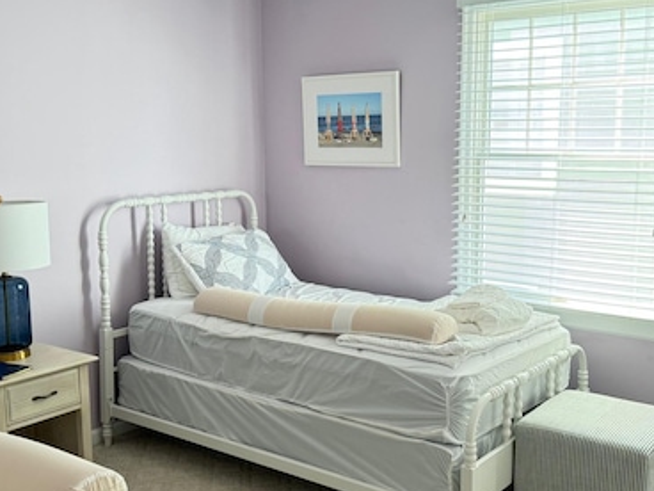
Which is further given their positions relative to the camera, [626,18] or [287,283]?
[287,283]

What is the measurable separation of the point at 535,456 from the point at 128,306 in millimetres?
2172

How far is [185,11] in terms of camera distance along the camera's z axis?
4.11 metres

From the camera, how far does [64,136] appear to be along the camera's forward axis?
3.63 meters

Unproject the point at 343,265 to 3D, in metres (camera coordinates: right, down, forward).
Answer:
(0.10, 0.11, 4.36)

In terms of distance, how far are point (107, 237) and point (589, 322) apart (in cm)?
229

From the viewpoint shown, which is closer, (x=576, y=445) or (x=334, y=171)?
(x=576, y=445)

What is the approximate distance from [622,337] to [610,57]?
120 cm

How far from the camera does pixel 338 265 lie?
14.4 ft

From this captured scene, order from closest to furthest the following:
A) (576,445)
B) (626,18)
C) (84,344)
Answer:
(576,445), (626,18), (84,344)

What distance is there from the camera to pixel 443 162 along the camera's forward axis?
389cm

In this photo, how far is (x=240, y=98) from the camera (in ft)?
14.6

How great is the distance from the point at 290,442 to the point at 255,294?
27.9 inches

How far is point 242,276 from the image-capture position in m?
3.88

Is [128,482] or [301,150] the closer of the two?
[128,482]

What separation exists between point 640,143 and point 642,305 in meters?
0.68

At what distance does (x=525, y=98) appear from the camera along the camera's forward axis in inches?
140

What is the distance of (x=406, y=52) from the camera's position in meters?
3.97

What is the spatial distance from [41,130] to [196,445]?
1635 mm

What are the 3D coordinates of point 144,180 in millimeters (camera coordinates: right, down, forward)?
(-916, -327, 3992)

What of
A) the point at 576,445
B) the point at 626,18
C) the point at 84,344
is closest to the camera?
the point at 576,445

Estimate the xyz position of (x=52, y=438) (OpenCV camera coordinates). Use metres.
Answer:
(-1.19, 0.84, 3.45)

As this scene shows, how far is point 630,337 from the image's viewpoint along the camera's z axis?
3.37 m
